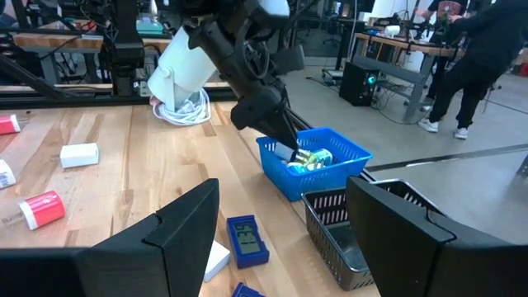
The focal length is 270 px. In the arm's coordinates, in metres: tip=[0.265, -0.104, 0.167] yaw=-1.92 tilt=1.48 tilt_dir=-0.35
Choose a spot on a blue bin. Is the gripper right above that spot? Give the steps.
Blue bin: pixel (327, 177)
Going straight down, the gripper lands: below the image
Gap right in the image ~ 0.087 m
Gap up in the image ~ 0.235 m
Image right, in the arm's axes = (cos(yaw), sin(yaw)) = (cos(-1.92), sin(-1.92)) = (-0.342, -0.940)
Image up, in the arm's axes = (-sin(yaw), cos(yaw)) = (0.940, -0.342)
Move = gap right * image right + gap up * image up = 0.087 * (-0.342, -0.940) + 0.235 * (0.940, -0.342) = (0.191, -0.162) m
Target = tip + move = (0.265, -0.104) + (0.191, -0.162) = (0.456, -0.266) m
Distance to move = sqrt(0.191**2 + (-0.162)**2) = 0.250 m
Lined up (within 0.02 m)? 0.250 >= 0.02, so no
